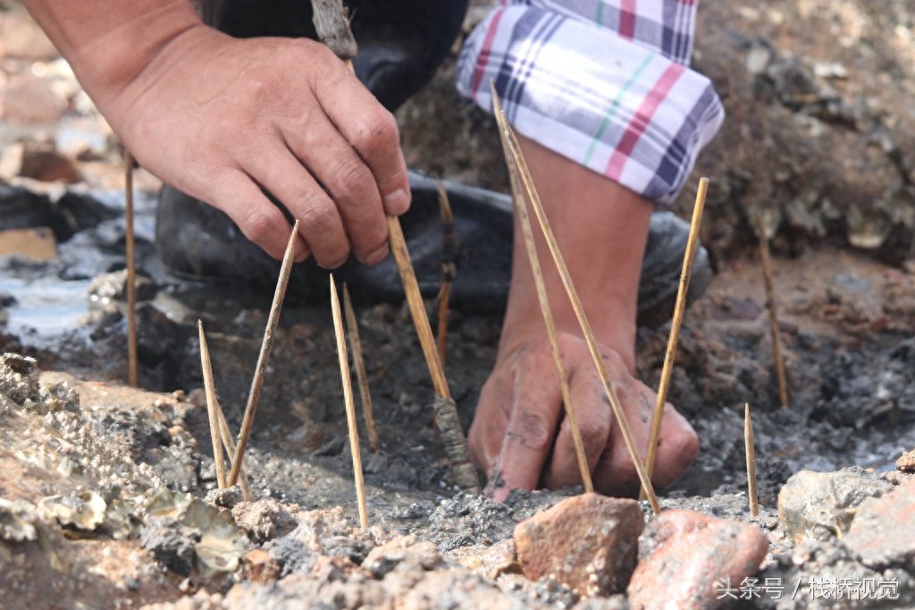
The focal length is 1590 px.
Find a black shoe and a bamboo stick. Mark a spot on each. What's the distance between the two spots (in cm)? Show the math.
Black shoe: pixel (475, 254), depth ≈ 91.2 cm
Bamboo stick: pixel (575, 299), depth ≈ 63.6 cm
Difference across the image ≈ 4.5 cm
Depth difference = 91.2 - 63.6 = 27.6 cm
Total distance = sqrt(difference across the image^2 + depth difference^2) = sqrt(4.5^2 + 27.6^2) = 28.0 cm
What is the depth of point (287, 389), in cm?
83.2
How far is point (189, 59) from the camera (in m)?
0.739
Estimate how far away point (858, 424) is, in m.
0.850
